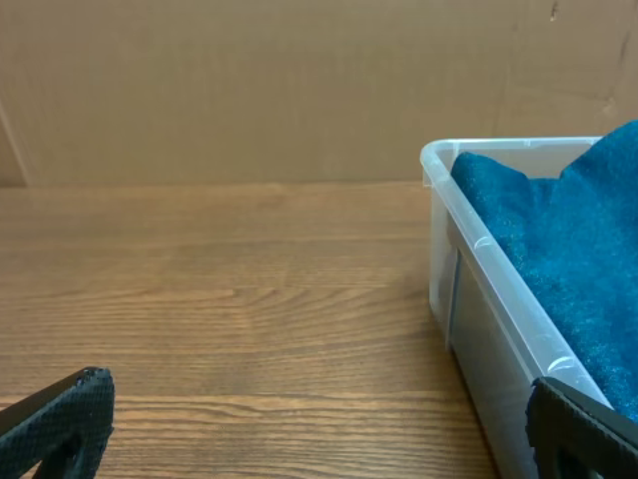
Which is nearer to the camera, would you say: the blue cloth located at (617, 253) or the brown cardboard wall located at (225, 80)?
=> The nearer one is the blue cloth.
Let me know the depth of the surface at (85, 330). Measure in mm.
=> The depth is 358 millimeters.
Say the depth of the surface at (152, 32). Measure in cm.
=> Looks like 53.0 centimeters.
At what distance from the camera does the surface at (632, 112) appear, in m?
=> 0.574 meters, roughly.
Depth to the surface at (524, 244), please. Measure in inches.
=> Looks like 8.7 inches.
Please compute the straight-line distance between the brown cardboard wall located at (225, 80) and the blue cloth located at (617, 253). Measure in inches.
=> My estimate is 18.8 inches.
